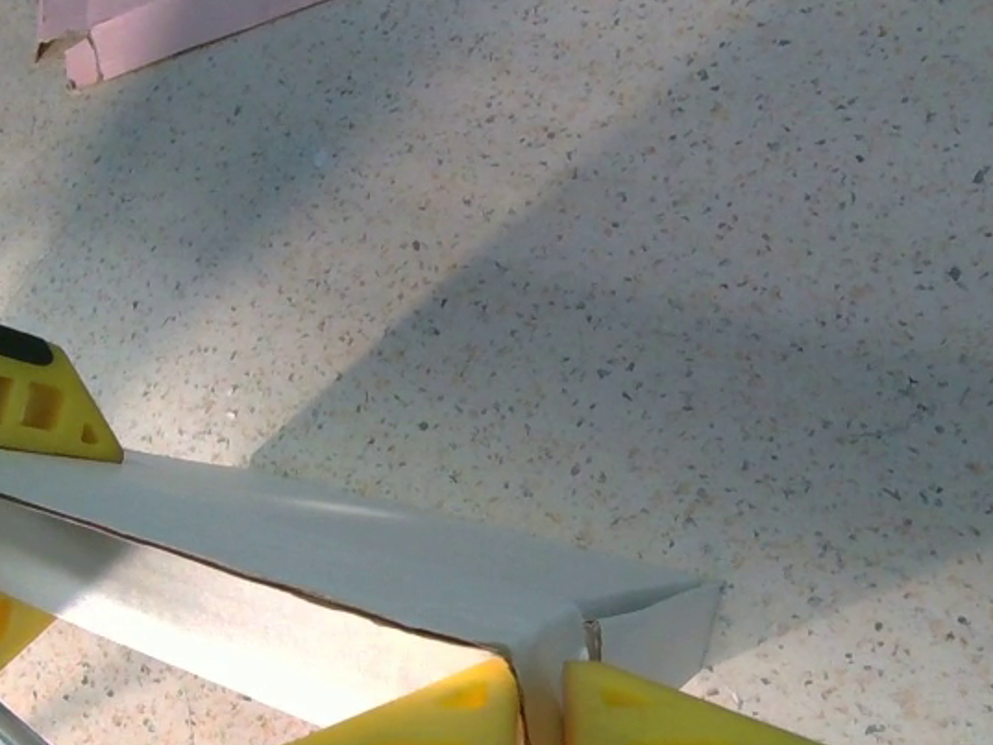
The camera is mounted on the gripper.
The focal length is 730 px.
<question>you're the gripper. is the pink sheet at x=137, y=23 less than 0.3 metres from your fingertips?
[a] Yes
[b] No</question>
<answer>[b] No</answer>
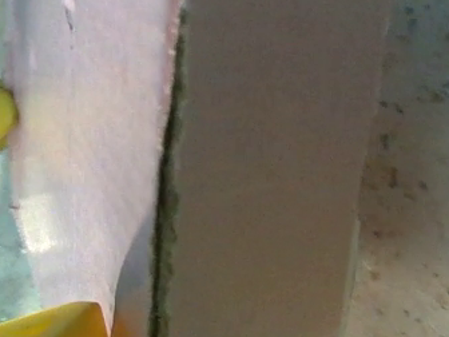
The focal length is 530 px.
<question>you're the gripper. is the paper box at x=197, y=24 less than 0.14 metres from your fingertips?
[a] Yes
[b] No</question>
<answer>[a] Yes</answer>
